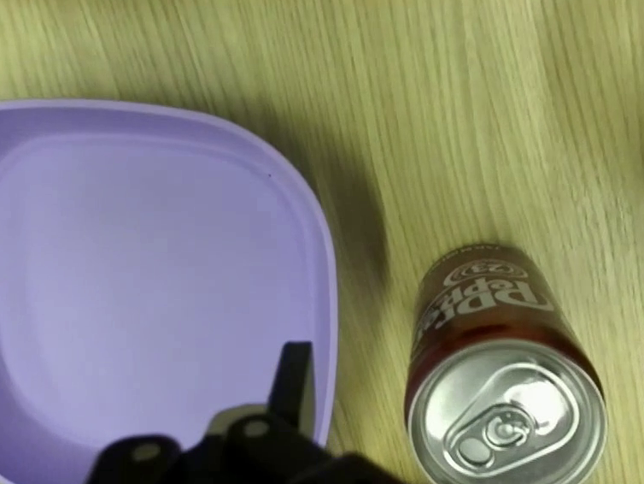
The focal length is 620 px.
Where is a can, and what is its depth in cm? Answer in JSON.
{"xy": [505, 404], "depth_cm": 17.1}
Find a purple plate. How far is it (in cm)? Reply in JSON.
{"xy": [117, 241], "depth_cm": 27.8}
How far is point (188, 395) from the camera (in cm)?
29.8
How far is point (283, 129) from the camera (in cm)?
25.7
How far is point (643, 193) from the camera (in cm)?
25.0
